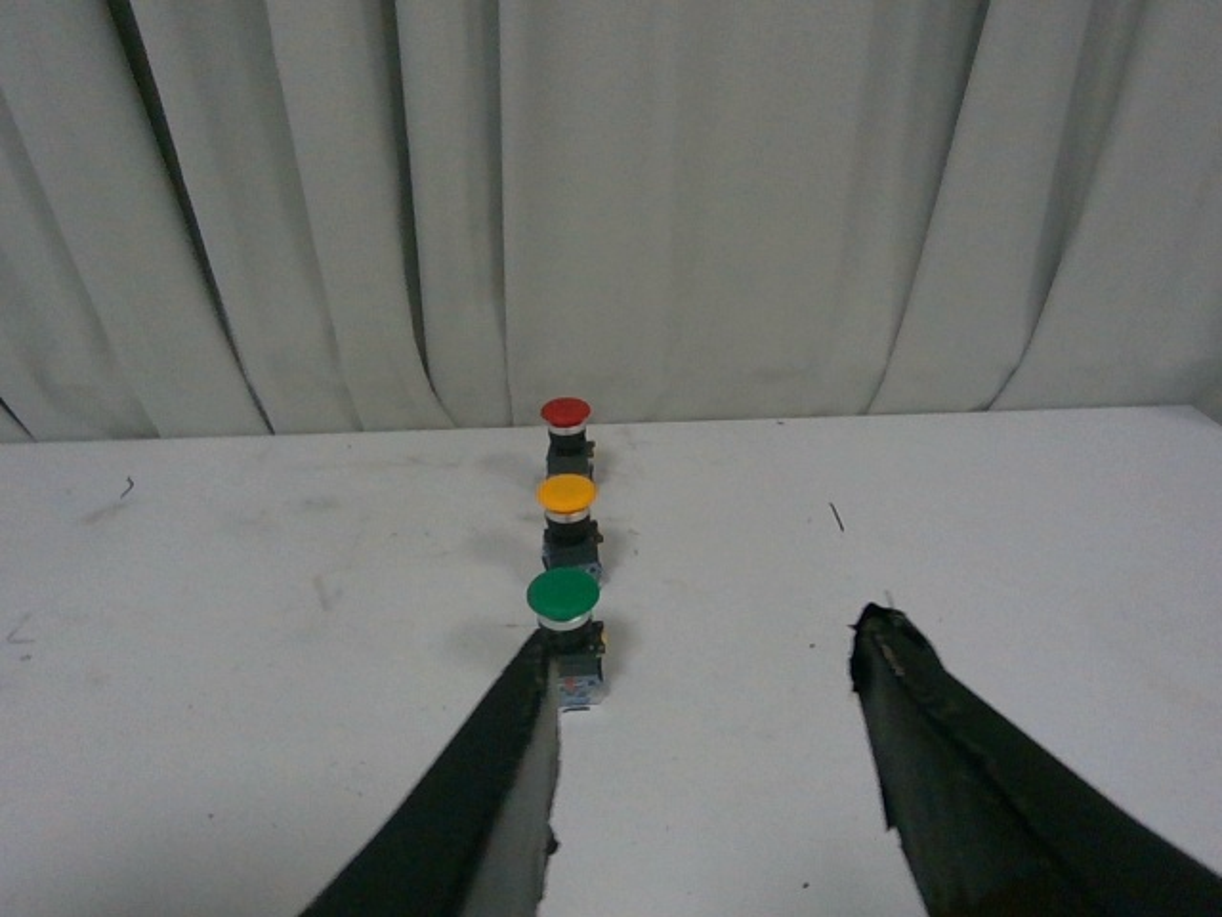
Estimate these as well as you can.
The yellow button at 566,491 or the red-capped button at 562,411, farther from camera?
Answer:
The red-capped button is more distant.
